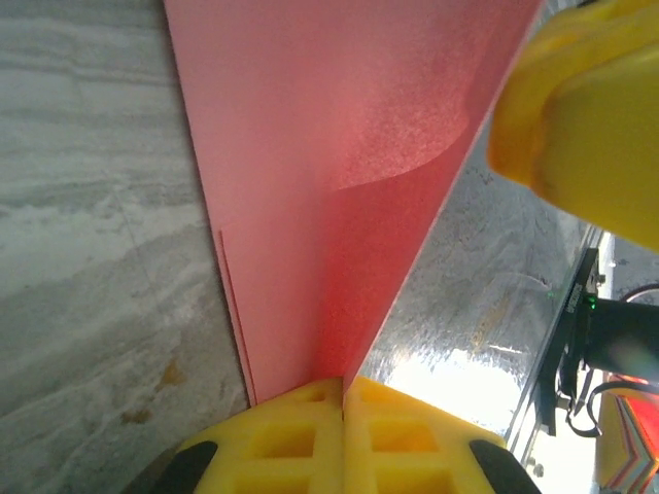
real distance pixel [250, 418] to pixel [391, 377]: 64 mm
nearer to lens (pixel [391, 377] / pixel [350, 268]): pixel [350, 268]
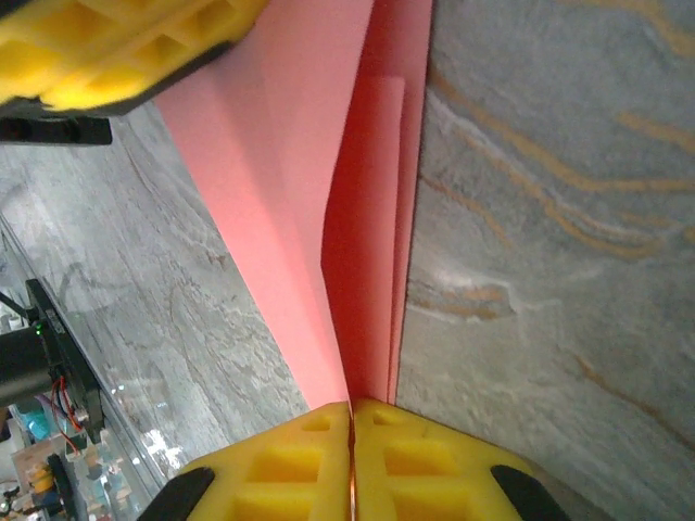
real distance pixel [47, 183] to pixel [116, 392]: 152 mm
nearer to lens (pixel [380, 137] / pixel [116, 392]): pixel [380, 137]
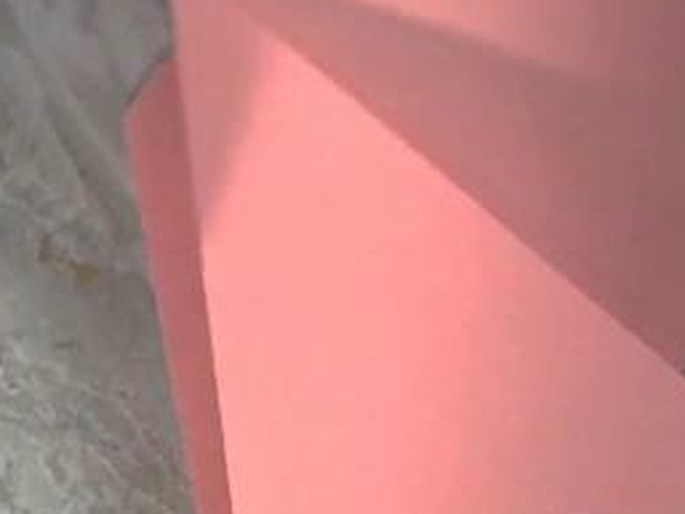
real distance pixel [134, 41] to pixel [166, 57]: 7 mm
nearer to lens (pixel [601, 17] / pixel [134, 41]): pixel [601, 17]
